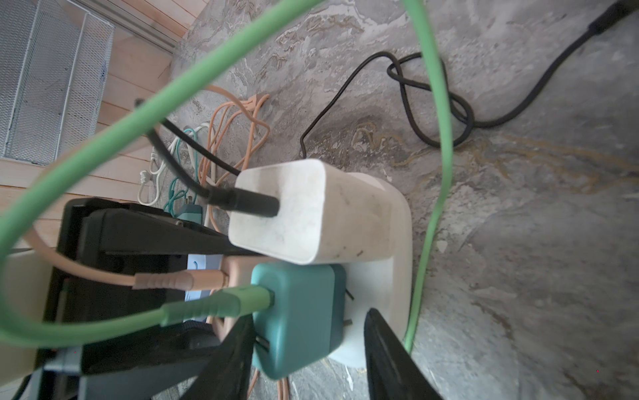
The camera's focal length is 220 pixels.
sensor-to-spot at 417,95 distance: 13.7 centimeters.
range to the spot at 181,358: 10.7 centimeters.
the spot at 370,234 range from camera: 9.8 centimeters.
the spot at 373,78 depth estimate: 16.1 centimeters.
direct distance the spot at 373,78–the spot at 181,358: 19.4 centimeters.
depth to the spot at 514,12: 11.0 centimeters.
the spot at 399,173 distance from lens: 13.9 centimeters.
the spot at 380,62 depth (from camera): 15.9 centimeters.
